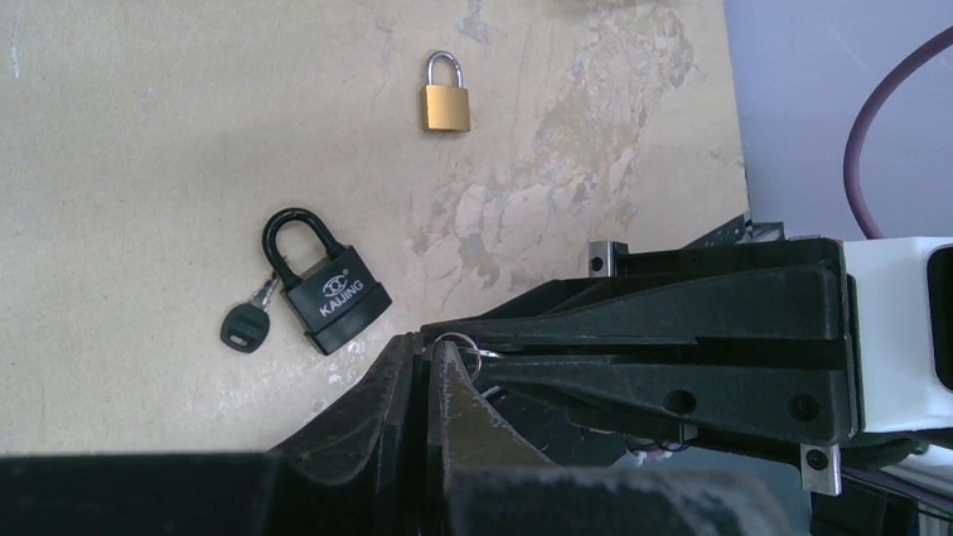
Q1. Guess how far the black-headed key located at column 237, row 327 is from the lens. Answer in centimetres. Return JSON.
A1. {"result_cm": 32.1}

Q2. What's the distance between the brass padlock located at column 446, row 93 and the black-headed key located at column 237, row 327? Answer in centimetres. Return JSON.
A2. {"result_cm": 21.1}

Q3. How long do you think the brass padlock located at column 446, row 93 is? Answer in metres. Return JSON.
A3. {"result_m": 0.061}

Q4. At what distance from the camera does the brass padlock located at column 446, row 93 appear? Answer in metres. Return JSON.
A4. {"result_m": 0.386}

